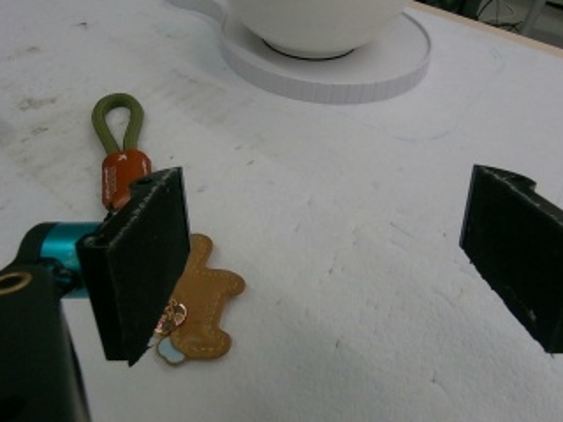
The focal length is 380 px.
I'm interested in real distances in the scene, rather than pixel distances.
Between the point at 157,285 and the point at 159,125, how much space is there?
0.547ft

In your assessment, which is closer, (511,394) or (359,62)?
(511,394)

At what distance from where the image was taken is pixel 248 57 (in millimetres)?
269

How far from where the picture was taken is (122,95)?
24.2cm

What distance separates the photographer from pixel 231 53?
27.6cm

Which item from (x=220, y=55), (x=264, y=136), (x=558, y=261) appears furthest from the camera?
(x=220, y=55)

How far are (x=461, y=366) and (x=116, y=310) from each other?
129 mm

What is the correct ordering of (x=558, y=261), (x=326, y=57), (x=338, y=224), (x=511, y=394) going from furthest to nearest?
(x=326, y=57)
(x=338, y=224)
(x=511, y=394)
(x=558, y=261)

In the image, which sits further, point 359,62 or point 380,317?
point 359,62

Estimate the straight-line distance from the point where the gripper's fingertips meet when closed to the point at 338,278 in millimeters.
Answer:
62

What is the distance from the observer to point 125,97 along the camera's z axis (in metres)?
0.241

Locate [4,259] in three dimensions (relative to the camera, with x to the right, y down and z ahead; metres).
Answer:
(-0.120, 0.021, 0.170)

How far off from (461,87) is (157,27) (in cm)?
25.1

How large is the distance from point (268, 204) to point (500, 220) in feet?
0.390

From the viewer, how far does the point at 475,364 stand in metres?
0.144

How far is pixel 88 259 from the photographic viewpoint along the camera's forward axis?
0.071 meters

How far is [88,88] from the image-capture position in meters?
0.259

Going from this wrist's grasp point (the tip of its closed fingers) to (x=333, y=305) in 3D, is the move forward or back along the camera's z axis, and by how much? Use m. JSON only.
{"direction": "forward", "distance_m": 0.047}

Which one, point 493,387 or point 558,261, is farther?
point 493,387

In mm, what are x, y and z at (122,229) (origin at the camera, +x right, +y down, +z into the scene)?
(-31, 4, 76)

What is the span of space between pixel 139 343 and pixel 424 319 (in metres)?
0.117

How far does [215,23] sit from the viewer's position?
13.11 inches

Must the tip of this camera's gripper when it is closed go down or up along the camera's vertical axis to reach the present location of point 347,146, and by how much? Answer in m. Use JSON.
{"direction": "up", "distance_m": 0.045}

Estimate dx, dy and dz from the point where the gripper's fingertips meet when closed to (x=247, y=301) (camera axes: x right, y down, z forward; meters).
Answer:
(-0.027, 0.031, 0.047)

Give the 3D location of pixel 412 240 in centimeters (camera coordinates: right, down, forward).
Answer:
(6.3, 1.4, 18.3)

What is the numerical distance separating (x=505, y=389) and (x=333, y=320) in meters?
0.068

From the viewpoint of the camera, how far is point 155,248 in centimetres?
9.0
